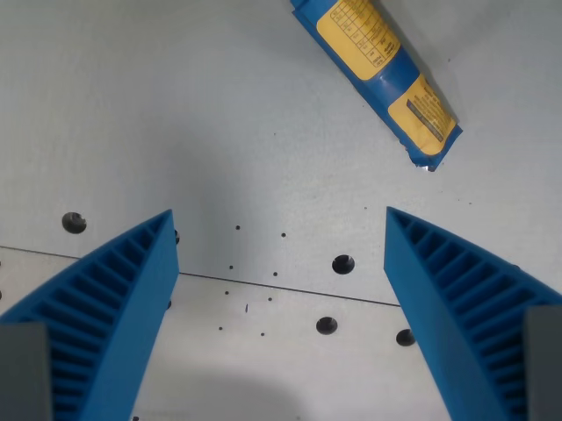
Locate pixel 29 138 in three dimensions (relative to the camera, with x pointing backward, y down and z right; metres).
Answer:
(-0.381, -0.056, -0.181)

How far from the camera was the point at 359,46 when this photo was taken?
0.33 m

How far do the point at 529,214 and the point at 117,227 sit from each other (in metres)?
0.31

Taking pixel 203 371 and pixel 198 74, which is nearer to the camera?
pixel 198 74

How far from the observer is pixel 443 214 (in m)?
0.40

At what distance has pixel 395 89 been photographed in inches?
13.25

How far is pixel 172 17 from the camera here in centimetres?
34.5

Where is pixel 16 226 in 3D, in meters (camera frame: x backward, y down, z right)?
(-0.412, 0.008, -0.206)

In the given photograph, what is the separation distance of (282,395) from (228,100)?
0.27 metres

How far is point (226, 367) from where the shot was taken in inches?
18.41

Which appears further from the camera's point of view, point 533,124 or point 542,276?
point 542,276

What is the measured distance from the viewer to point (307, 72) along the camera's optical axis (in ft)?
1.18

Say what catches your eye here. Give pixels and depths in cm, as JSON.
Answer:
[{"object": "blue bag", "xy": [379, 70], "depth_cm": 33.2}]

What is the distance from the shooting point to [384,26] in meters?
0.33

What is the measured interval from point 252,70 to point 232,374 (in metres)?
0.27

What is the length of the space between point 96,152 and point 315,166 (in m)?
0.16

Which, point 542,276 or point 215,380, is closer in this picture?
point 542,276

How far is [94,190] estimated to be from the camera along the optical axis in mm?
398
